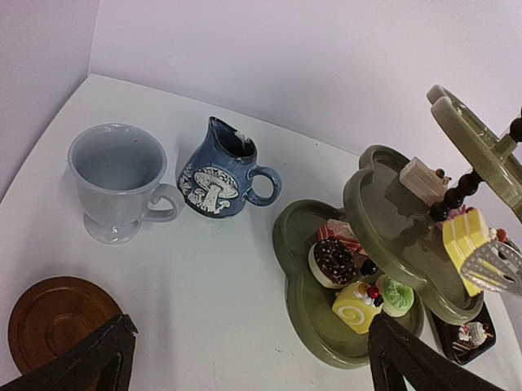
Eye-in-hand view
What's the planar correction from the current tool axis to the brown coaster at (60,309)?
16.4 cm to the left and 8.3 cm down
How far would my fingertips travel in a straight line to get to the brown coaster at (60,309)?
19.4 cm
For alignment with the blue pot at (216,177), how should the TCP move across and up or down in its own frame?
4.1 cm to the left and 3.0 cm down
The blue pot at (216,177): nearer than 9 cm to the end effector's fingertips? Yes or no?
no
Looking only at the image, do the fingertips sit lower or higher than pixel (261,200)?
lower
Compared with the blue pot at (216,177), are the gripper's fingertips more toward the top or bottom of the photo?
bottom
